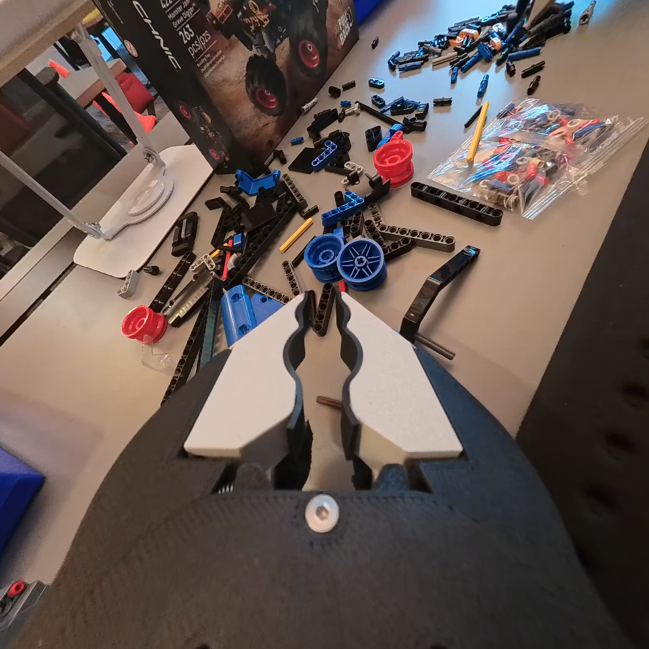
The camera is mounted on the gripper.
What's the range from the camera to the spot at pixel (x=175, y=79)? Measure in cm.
The spot at pixel (x=175, y=79) sits about 24.6 cm away.

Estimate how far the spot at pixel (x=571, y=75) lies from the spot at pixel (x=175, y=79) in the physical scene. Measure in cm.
Roughly 33.0 cm.

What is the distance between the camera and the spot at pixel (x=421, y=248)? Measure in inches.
That's 7.6 in.

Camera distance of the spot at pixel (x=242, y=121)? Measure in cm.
Its depth is about 27.8 cm.

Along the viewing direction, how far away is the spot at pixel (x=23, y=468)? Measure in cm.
21.3 cm from the camera.

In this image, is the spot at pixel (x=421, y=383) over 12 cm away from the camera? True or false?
False.

